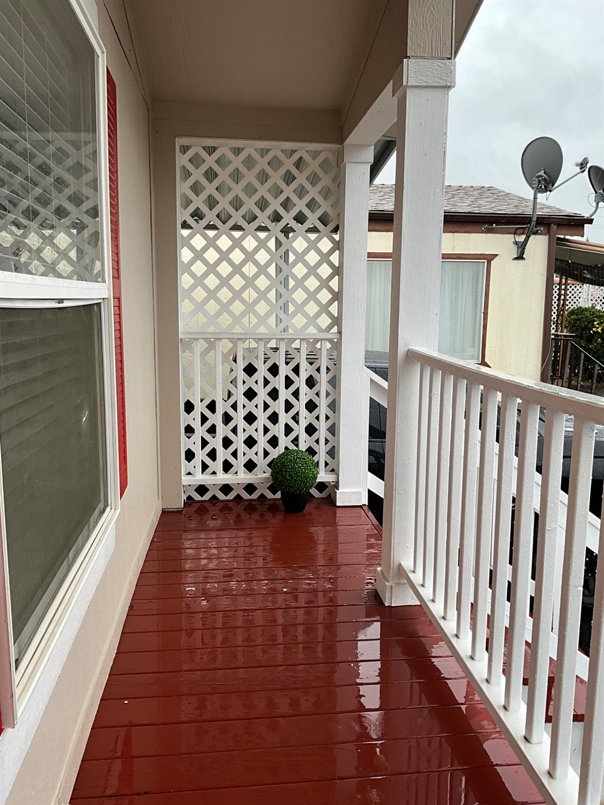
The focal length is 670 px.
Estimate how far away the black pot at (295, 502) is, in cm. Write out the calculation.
Opposite edges: (280, 495), (310, 495)
Real span ≈ 17.7 cm
Span in pixels = 310 − 280 = 30 px
Distance from the camera = focal length × real span ÷ span in pixels = 670 × 17.7 ÷ 30 = 395.3 cm
